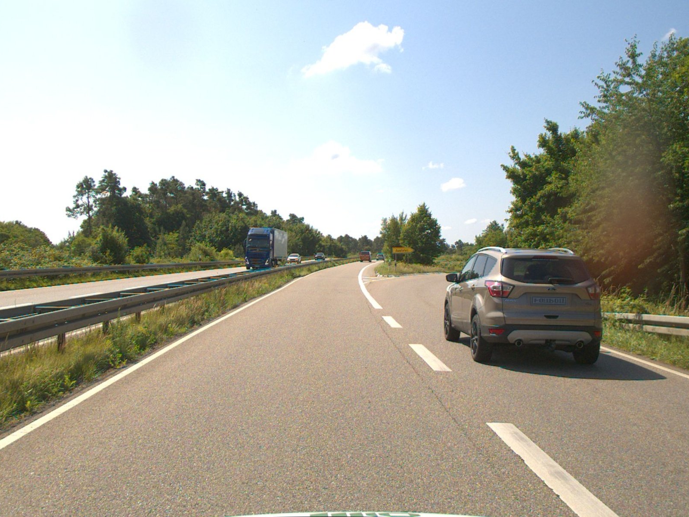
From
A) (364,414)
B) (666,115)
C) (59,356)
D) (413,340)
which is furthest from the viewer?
(666,115)

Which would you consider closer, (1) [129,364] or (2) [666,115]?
(1) [129,364]

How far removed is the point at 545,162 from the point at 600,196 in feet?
25.7

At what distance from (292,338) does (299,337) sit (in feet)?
0.58

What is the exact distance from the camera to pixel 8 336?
24.3 ft

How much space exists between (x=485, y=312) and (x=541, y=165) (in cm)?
2477

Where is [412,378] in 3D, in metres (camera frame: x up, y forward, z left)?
(-1.49, 9.05, -0.88)

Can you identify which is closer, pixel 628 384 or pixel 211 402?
pixel 211 402

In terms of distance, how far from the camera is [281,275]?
40.6 metres

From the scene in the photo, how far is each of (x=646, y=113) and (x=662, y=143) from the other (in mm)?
1301

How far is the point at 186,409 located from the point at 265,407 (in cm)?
80

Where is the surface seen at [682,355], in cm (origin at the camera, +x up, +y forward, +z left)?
(-142, 1076, -517)

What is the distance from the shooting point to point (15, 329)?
741cm

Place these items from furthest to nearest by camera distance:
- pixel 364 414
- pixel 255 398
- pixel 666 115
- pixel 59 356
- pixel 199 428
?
1. pixel 666 115
2. pixel 59 356
3. pixel 255 398
4. pixel 364 414
5. pixel 199 428

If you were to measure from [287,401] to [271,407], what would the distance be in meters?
0.37

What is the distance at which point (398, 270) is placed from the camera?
57.5 metres

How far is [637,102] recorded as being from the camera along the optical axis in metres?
25.0

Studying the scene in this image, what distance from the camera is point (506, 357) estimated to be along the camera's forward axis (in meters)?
9.69

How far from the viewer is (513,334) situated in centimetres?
932

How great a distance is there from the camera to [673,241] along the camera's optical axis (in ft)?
84.1

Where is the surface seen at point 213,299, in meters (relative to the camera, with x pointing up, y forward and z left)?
(-1.14, 20.44, 3.87)

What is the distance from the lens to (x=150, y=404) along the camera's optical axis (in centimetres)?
718

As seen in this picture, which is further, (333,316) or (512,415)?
(333,316)
